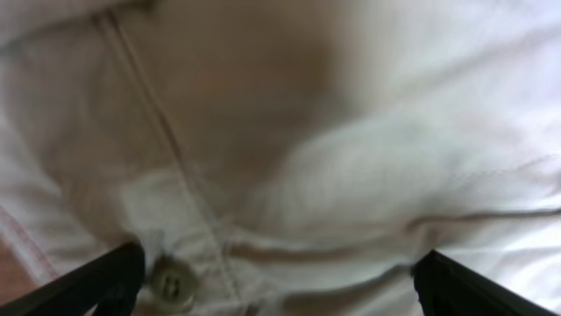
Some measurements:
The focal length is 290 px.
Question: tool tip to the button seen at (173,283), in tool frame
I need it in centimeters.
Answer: 3.8 to the left, 1.3 down, 0.1 forward

